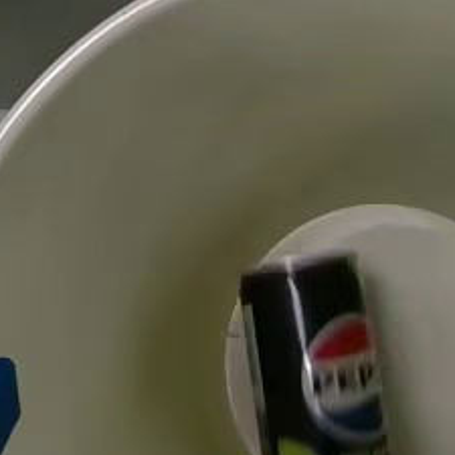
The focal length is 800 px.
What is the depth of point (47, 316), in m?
0.230
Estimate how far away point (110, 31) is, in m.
0.202
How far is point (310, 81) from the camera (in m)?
0.258
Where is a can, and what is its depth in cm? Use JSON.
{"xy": [310, 348], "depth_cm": 33.1}
